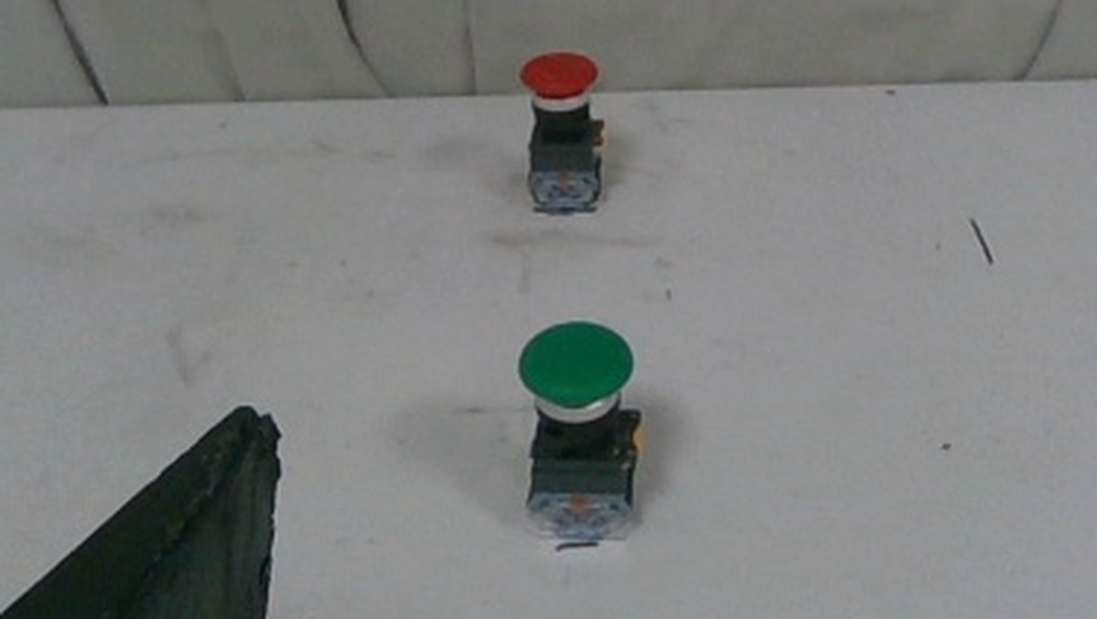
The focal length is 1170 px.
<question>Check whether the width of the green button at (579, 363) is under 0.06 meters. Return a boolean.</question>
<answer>True</answer>
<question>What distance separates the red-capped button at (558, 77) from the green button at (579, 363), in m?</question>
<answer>0.212</answer>
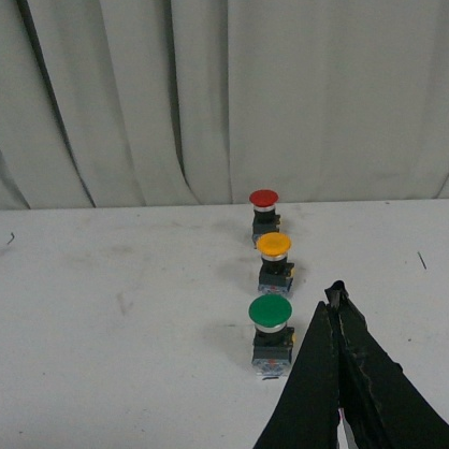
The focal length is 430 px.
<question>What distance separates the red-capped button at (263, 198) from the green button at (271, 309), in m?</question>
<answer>0.216</answer>
